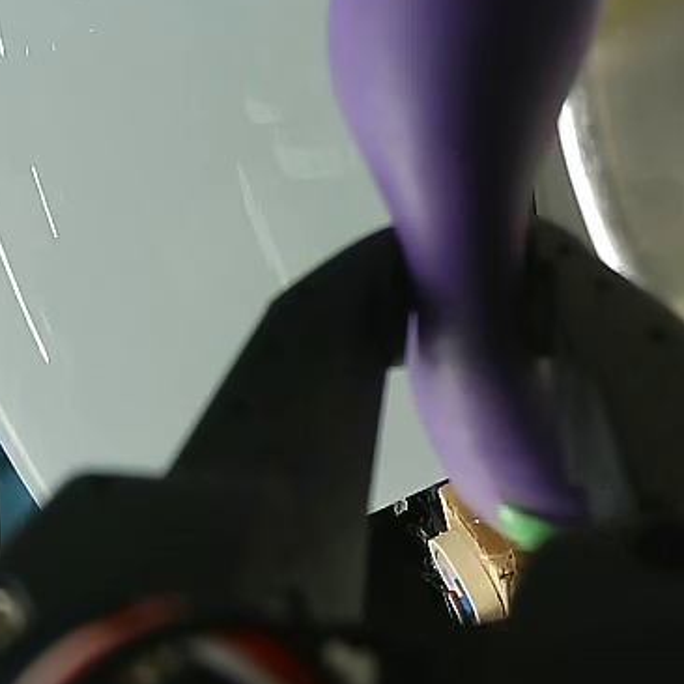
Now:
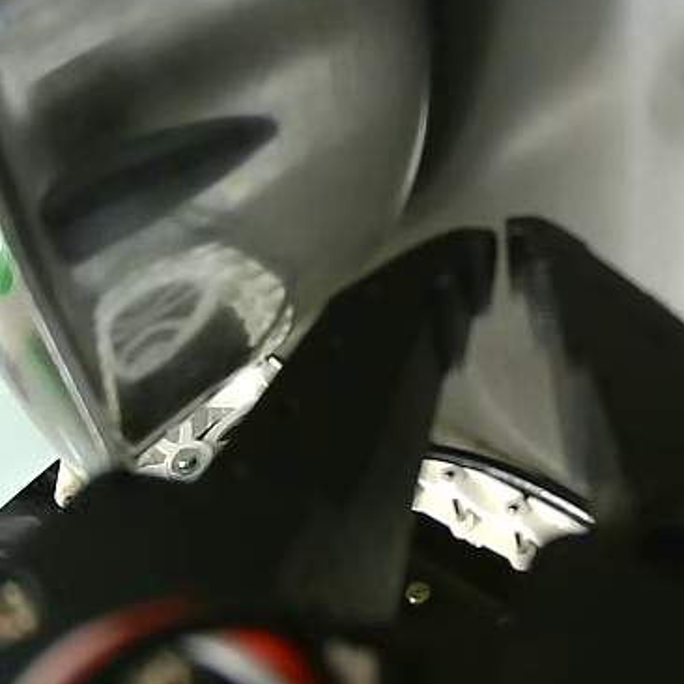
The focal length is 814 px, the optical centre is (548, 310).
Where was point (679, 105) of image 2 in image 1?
out of view
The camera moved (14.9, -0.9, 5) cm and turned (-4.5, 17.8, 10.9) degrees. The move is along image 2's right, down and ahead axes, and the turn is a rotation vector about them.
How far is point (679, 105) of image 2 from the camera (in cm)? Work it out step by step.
Same point in image 1: out of view, so can't triangulate
Depth by eye ≈ 13.8 cm
